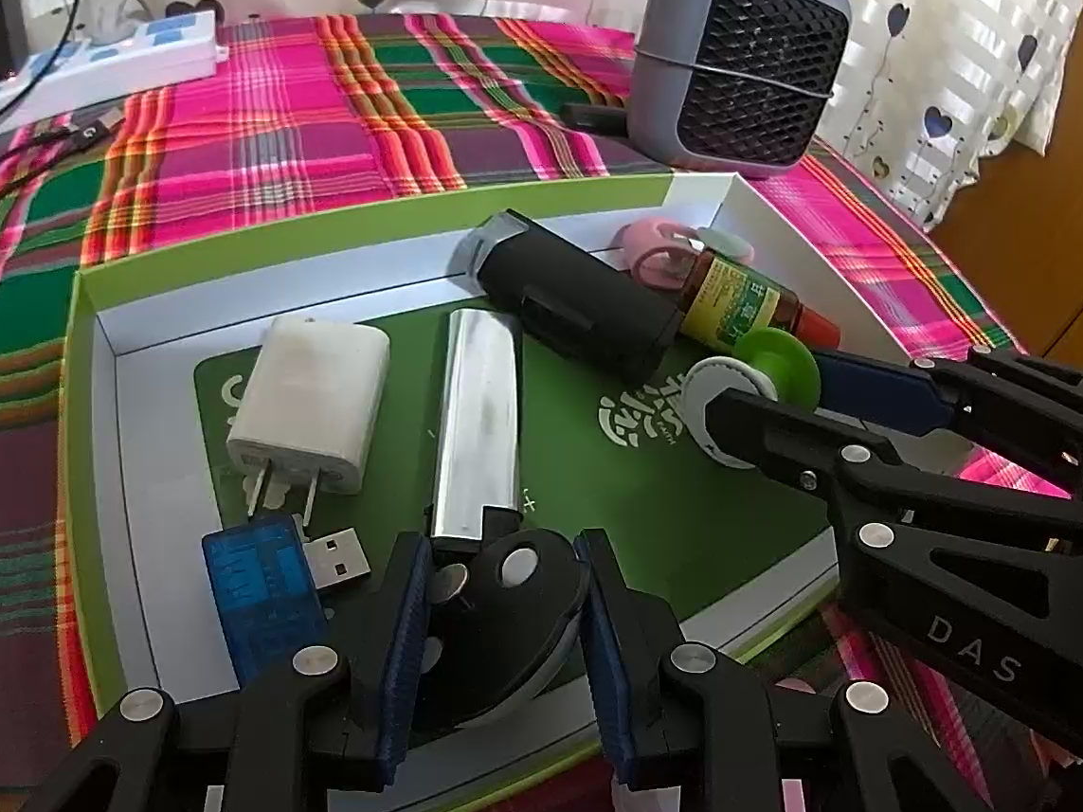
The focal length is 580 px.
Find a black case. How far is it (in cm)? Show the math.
Location: (574, 314)
Endpoints: (470, 243), (664, 354)
Size in the image = sqrt((664 - 470)^2 + (354 - 243)^2) = 224 px
Real size ≈ 6.7 cm
Distance from the camera = focal length * real size / size in the image = 580 * 6.7 / 224 = 17.3 cm
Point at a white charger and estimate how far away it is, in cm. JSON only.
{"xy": [309, 408], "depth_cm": 12.9}
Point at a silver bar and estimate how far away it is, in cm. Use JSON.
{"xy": [475, 418], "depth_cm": 14.8}
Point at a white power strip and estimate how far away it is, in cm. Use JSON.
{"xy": [44, 86], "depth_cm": 22.5}
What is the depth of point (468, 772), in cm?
10.4
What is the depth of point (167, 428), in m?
0.140
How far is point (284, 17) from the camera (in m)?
0.353
